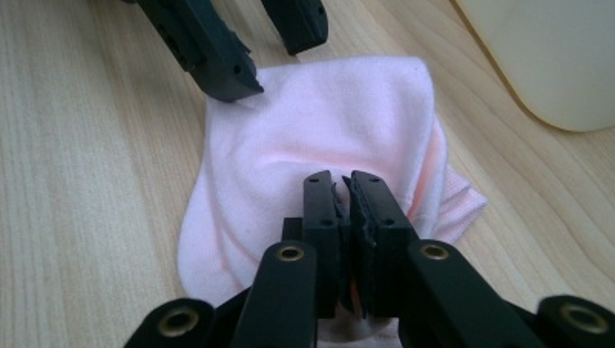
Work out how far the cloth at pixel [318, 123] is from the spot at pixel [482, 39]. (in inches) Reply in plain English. 4.6 inches
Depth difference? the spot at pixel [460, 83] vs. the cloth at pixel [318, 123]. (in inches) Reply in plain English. The gap is 2.1 inches.
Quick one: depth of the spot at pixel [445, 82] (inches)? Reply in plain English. Maybe 6.2 inches.
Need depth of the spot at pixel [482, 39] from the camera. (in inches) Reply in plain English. It's about 6.5 inches away.
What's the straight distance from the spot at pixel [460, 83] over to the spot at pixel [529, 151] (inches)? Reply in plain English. 1.7 inches or so.
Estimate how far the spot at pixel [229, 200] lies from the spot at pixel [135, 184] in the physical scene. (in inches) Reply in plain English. 1.8 inches
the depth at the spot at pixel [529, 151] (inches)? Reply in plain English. 5.7 inches.
